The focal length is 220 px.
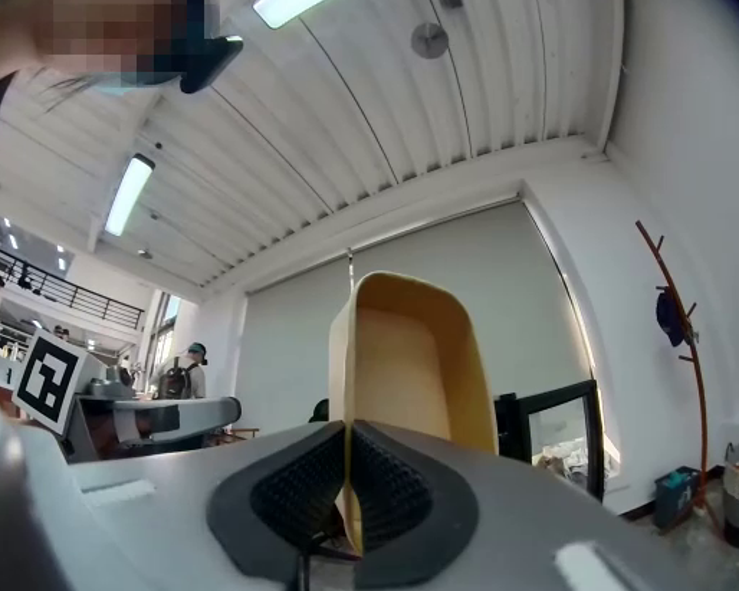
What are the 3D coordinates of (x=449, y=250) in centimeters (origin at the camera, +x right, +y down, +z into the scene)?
(69.5, -39.3, 185.6)

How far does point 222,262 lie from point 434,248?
2755mm

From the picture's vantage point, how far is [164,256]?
2323 millimetres

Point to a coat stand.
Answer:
[702,411]

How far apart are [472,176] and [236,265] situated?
119.72 inches

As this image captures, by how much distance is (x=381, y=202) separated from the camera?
6.678 ft

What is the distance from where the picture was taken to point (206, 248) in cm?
238.4

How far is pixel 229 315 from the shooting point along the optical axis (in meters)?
2.632

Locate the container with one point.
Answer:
(410, 373)

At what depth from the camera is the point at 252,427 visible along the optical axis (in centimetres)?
197.7

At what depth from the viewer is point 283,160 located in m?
1.644

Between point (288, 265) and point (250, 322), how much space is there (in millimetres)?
961

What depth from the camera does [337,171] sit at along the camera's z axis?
1831 mm

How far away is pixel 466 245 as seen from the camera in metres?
1.809

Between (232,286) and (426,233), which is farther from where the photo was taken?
(232,286)

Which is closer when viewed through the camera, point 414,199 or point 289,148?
point 289,148

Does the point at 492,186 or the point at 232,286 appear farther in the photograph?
the point at 232,286

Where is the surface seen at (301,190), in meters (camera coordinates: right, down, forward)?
(-0.640, -1.022, 1.951)

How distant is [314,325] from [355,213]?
121.1 centimetres
